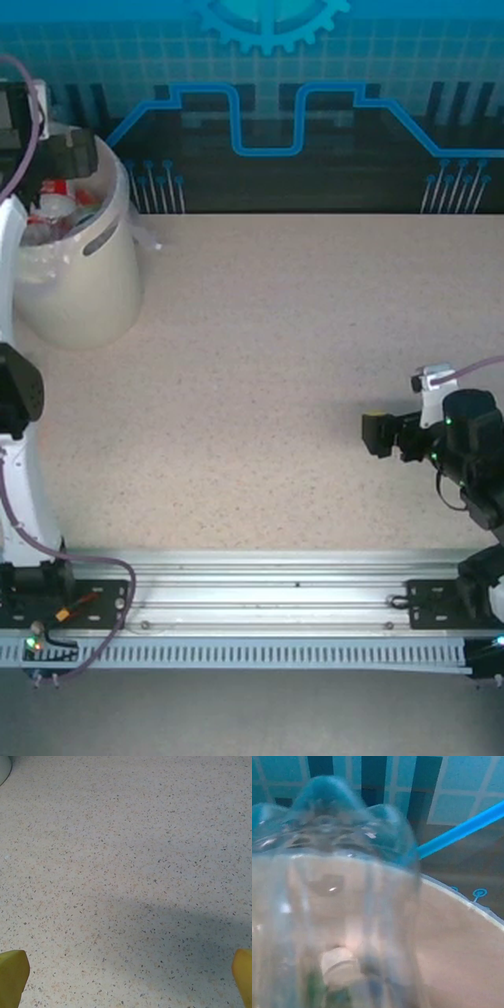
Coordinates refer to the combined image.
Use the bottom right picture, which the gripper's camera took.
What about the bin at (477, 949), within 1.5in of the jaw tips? No
